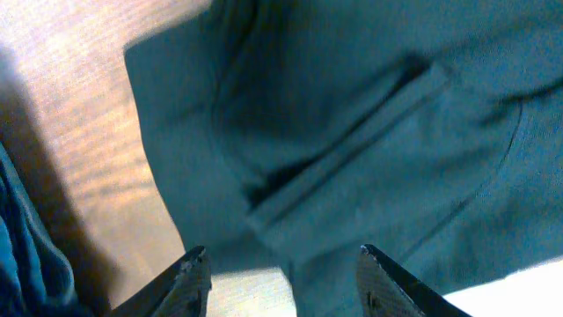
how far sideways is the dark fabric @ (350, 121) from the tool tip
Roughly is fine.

The lateral shift required before the jaws line up with the dark fabric @ (350, 121) is 4 cm right.

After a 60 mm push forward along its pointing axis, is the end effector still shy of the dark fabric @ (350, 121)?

yes

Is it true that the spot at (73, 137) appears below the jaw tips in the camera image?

No.

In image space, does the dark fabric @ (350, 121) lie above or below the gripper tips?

In the camera image, the dark fabric @ (350, 121) is above the gripper tips.

